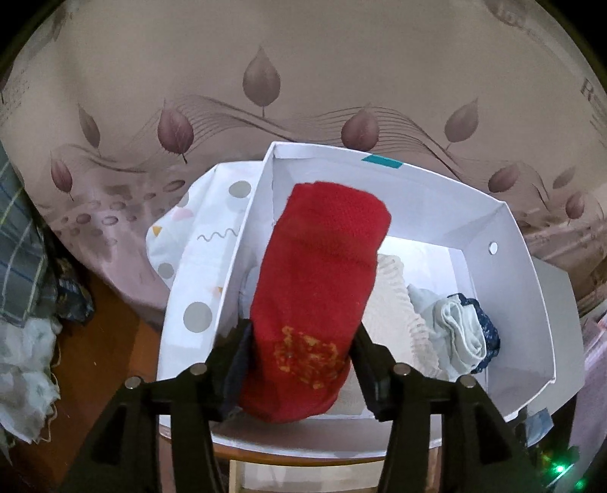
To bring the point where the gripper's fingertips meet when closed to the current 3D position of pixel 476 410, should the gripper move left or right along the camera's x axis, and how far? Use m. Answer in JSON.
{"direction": "right", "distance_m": 0.060}

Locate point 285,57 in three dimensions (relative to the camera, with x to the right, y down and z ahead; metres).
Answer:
(-0.020, -0.256, 0.215)

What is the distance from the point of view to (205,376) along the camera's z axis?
7.4 cm

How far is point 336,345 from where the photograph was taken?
0.329 feet

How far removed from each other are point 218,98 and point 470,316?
411 millimetres

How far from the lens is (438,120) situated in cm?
26.5

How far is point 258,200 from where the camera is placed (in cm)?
18.5

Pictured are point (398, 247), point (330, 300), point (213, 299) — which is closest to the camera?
point (330, 300)

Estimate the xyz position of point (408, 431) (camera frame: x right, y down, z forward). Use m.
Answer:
(0.031, 0.049, 0.049)

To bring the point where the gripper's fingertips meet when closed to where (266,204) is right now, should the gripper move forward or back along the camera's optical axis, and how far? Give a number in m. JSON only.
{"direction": "forward", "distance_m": 0.096}

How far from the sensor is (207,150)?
0.350 metres

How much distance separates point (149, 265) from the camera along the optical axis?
454 millimetres

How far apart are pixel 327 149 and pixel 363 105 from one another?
0.460 feet

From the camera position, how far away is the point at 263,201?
0.206 m

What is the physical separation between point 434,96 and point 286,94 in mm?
210

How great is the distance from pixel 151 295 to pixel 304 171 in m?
0.455

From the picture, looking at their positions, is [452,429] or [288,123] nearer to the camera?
[452,429]

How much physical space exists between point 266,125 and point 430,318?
336mm

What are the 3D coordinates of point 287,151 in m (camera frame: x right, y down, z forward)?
(-0.013, -0.106, 0.214)

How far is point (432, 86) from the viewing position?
0.218 metres

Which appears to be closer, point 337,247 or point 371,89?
point 337,247

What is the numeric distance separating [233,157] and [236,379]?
0.374 m

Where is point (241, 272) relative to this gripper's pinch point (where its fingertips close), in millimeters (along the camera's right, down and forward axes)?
(-41, -25, 30)

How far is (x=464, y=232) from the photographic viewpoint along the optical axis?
27.9cm

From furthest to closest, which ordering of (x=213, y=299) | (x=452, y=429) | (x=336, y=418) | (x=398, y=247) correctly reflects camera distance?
(x=398, y=247)
(x=213, y=299)
(x=336, y=418)
(x=452, y=429)

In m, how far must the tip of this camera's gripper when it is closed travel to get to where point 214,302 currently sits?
0.133
